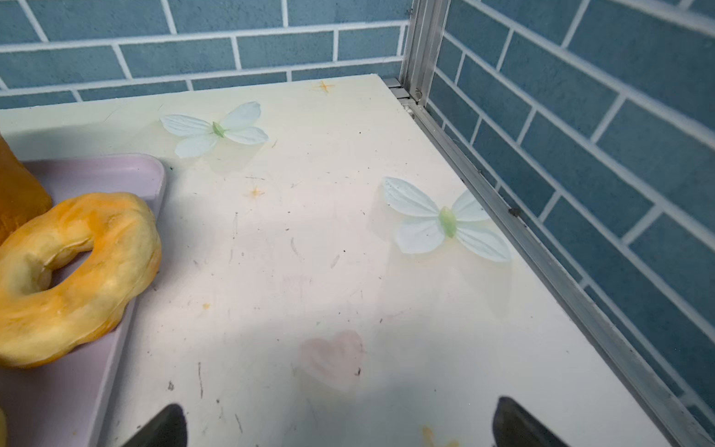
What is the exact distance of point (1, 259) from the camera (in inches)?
6.30

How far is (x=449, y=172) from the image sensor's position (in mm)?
297

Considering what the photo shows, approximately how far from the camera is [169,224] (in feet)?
0.75

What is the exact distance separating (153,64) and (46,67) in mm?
105

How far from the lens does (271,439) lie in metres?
0.15

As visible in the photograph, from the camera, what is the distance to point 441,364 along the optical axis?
181 millimetres

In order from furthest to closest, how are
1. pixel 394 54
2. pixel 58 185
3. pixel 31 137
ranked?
pixel 394 54
pixel 31 137
pixel 58 185

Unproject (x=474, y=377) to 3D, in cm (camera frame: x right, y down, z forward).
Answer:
(6.6, 8.2, 17.8)

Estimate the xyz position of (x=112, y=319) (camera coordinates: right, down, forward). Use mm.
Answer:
(-127, 46, 149)

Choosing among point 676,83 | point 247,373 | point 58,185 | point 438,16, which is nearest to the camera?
point 247,373

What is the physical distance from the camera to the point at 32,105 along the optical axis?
13.13 inches

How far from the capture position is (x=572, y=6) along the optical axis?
0.26 m

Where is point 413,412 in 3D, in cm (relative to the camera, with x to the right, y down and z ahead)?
(2.9, 9.3, 16.2)

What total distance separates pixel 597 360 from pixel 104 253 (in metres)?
0.29

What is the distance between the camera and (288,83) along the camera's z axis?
397mm

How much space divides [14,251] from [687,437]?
1.413 feet

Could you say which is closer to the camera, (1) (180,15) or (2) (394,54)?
(1) (180,15)

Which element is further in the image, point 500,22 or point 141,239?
point 500,22

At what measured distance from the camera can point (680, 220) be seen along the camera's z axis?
0.21 metres

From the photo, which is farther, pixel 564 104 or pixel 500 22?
pixel 500 22

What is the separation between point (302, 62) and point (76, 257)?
0.33 m

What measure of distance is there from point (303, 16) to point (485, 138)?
0.835 ft

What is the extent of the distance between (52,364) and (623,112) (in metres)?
0.39
